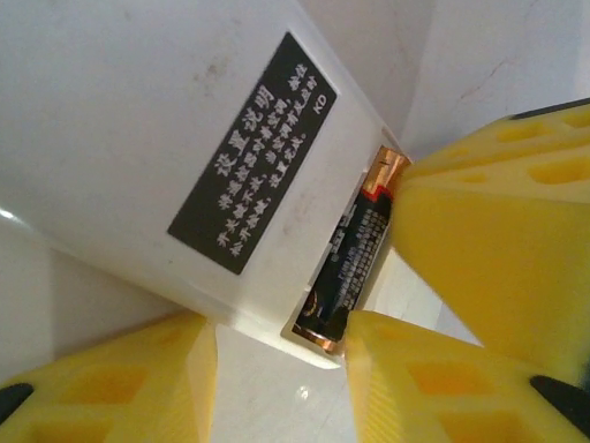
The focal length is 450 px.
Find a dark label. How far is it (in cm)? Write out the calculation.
Pixel: (255, 151)
Edge pixels: (202, 254), (315, 65)
Span in pixels = √((315 - 202)² + (254 - 65)²) = 220 px
True span ≈ 3.7 cm
Depth = focal length · true span / span in pixels = 450 · 3.7 / 220 = 7.6 cm
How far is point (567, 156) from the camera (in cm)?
7.7
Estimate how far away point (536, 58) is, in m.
0.185
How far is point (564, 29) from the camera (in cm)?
20.1
